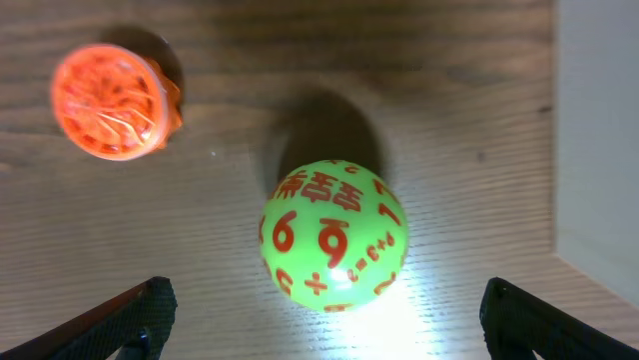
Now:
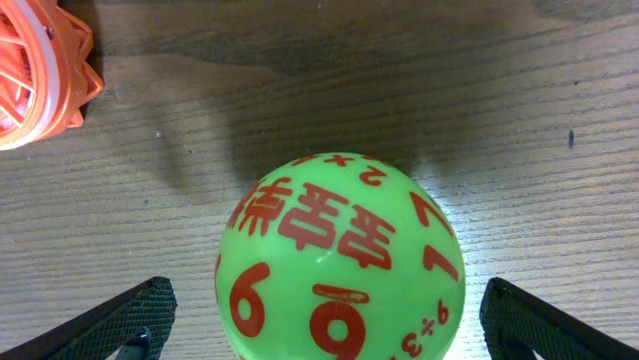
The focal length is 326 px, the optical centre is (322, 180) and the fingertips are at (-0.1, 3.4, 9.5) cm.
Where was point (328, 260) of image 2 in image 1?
[327, 206]
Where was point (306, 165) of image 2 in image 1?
[314, 164]
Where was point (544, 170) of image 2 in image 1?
[465, 177]
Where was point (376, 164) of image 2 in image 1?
[354, 164]
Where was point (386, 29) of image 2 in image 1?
[360, 90]
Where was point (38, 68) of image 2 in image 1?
[158, 111]
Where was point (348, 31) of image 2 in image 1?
[337, 91]
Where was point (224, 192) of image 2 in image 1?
[255, 194]
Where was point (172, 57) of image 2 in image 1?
[228, 105]
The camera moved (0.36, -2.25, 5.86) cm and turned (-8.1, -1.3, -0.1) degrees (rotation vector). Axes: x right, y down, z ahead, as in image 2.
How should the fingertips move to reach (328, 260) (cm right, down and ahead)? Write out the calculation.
Same point in image 1: (327, 206)
Lens distortion: small
Corrected for the turn = (327, 206) rotated by (8.1, 1.3, 0.1) degrees = (334, 160)
Disparity in y = 160 - 260 = -100 px
Pixels from centre = 160 - 180 = -20 px
Depth = (focal length * move down - pixels from centre * move ahead) / disparity = (326 * (-2.25) - (-20) * 5.86) / (-100) = (-733.5 - (-117.2)) / (-100) = -616.3 / (-100) = 6.2 cm
Right of the camera = (x - centre x) * depth / focal length = (328 - 322) * 6.2 / 326 = 0.1 cm
Down from the camera = (y - centre y) * depth / focal length = (260 - 180) * 6.2 / 326 = 1.5 cm
From the fingertips = (right, down, depth) - fingertips = (0.1, 1.5, 6.2) - (-0.1, 3.4, 9.5) = (0.2, -1.9, -3.3) cm
Between the fingers? no
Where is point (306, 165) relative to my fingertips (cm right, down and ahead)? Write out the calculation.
Same point in image 1: (314, 164)
Lens distortion: small
Corrected for the turn = (314, 164) rotated by (8.1, 1.3, 0.1) degrees = (321, 117)
Disparity in y = 117 - 165 = -48 px
Pixels from centre = 117 - 180 = -63 px
Depth = (focal length * move down - pixels from centre * move ahead) / disparity = (326 * (-2.25) - (-63) * 5.86) / (-48) = (-733.5 - (-369.18)) / (-48) = -364.32 / (-48) = 7.6 cm
Right of the camera = (x - centre x) * depth / focal length = (306 - 322) * 7.6 / 326 = -0.4 cm
Down from the camera = (y - centre y) * depth / focal length = (165 - 180) * 7.6 / 326 = -0.3 cm
From the fingertips = (right, down, depth) - fingertips = (-0.4, -0.3, 7.6) - (-0.1, 3.4, 9.5) = (-0.3, -3.7, -1.9) cm
Between the fingers? no
